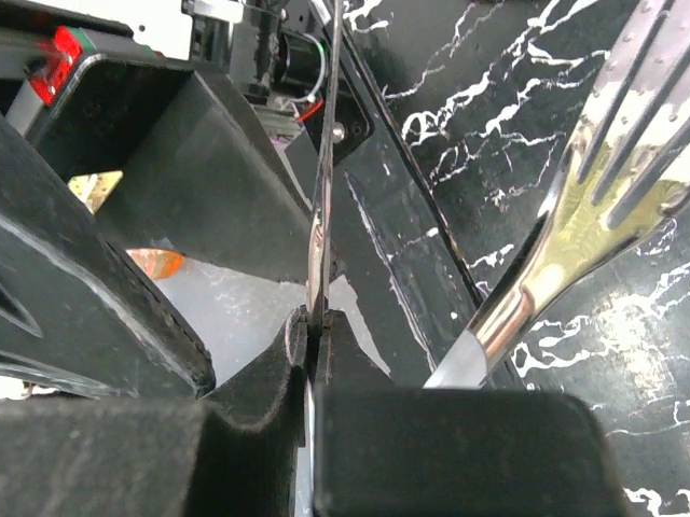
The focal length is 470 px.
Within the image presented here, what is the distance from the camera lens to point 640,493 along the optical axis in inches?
13.38

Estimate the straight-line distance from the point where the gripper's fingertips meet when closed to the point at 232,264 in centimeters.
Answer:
3.4

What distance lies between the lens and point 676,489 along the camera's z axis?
1.067 ft

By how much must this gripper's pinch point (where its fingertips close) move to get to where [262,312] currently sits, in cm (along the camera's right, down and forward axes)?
(-9.5, 4.9, 43.9)

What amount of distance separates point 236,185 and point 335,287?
1.184 ft

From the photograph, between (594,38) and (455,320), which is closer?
(594,38)

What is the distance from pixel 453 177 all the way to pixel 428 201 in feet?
0.11

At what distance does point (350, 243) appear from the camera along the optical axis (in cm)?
48.2

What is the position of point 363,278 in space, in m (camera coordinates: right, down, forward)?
(0.019, 0.020, 0.476)

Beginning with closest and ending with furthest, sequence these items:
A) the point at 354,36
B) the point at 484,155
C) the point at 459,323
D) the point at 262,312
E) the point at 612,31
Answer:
the point at 612,31 < the point at 484,155 < the point at 459,323 < the point at 354,36 < the point at 262,312

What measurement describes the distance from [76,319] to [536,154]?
13.72 inches

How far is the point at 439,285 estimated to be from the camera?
426 mm

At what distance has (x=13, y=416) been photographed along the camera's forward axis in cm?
3.2

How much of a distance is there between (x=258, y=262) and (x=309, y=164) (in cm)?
36.9

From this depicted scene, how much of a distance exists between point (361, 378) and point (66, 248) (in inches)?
2.31

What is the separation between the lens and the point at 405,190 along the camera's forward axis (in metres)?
0.44

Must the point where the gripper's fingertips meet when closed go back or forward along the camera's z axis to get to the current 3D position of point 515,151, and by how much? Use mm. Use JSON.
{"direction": "forward", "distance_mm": 220}

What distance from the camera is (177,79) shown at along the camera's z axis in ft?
0.46

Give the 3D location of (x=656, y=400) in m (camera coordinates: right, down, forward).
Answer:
(0.220, 0.100, 0.327)

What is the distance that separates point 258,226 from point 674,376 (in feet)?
1.05

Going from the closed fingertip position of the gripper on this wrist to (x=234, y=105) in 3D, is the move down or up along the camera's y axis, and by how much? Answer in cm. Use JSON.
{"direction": "up", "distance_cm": 6.8}

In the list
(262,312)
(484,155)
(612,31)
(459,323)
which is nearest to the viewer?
(612,31)

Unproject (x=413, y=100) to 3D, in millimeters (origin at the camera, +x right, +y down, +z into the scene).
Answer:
(61, -142, 420)

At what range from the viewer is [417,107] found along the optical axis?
1.372 feet

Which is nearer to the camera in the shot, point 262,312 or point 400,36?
point 400,36

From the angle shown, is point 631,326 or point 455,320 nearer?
point 631,326

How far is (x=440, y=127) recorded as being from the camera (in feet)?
1.33
